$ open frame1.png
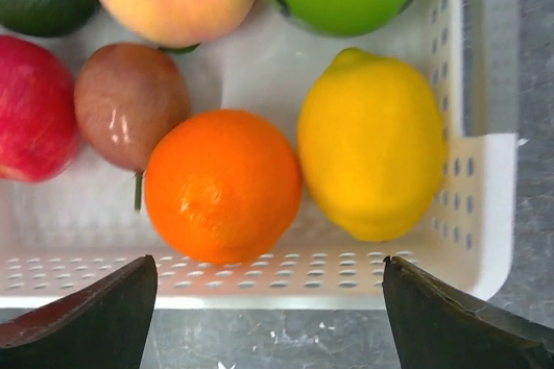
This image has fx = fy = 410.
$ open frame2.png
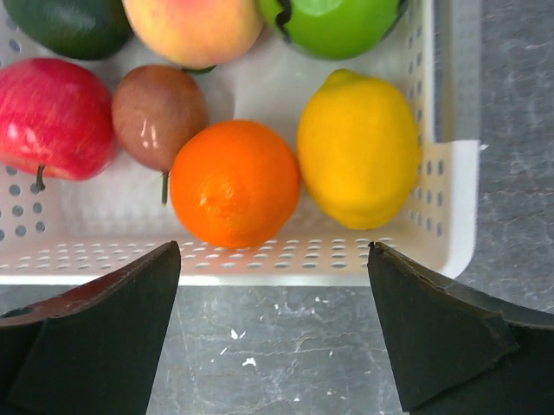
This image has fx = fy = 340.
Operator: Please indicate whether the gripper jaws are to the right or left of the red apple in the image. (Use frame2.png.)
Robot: right
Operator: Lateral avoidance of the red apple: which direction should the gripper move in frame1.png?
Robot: right
